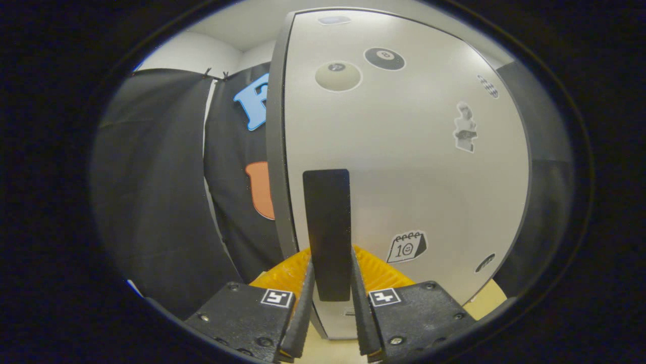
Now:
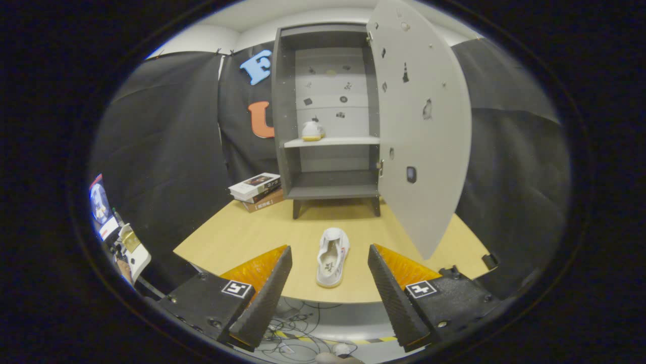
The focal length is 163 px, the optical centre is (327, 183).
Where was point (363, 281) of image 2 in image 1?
out of view
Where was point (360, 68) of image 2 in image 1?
hidden
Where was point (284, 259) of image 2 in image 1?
moved
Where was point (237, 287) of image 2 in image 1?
on the gripper
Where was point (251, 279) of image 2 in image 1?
on the gripper
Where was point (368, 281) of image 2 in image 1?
out of view
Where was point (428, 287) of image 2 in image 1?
on the gripper
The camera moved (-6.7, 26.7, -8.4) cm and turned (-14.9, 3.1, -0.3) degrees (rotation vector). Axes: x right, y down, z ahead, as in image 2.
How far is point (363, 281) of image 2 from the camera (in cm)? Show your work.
Same point in image 1: out of view, so can't triangulate
Depth ~ 32.9 cm
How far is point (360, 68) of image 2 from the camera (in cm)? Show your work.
Same point in image 1: hidden, so can't triangulate
Depth ~ 60.5 cm
